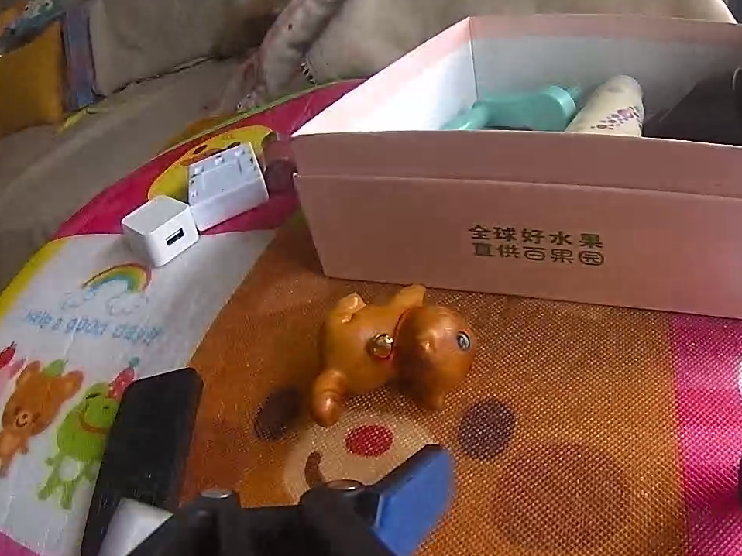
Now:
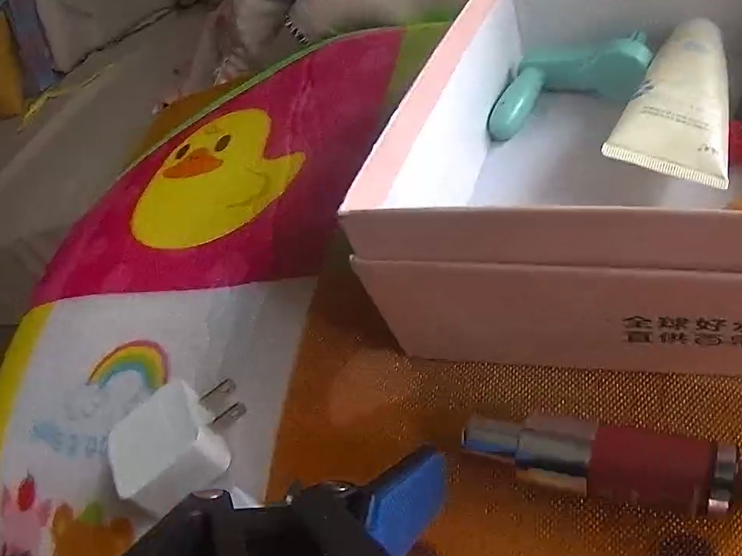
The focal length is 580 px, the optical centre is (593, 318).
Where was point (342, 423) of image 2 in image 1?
[264, 314]
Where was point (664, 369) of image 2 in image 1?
[508, 289]
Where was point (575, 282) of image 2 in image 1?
[434, 192]
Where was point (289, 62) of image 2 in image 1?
[297, 95]
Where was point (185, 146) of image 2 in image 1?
[202, 146]
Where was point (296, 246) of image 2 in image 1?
[269, 211]
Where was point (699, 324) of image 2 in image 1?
[524, 235]
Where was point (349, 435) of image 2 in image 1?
[267, 321]
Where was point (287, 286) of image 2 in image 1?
[255, 234]
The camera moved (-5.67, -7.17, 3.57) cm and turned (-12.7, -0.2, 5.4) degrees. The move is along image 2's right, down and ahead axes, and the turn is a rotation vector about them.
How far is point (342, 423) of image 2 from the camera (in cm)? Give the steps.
In image 1: (264, 314)
Lens distortion: too large to triangulate
Depth ≈ 17.9 cm
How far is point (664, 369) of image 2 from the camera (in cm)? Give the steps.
In image 1: (508, 289)
Lens distortion: small
With the camera's turn undone = (508, 289) rotated by (12.7, 0.2, -5.4) degrees = (498, 165)
Parallax in y = 165 − 369 = -204 px
Pixels from centre = 165 − 318 = -153 px
Depth = (focal length × move down − pixels from centre × move ahead) ÷ parallax = (580 × (-7.17) − (-153) × 3.57) ÷ (-204) = (-4158.6 − (-546.21)) ÷ (-204) = -3612.39 ÷ (-204) = 17.7 cm
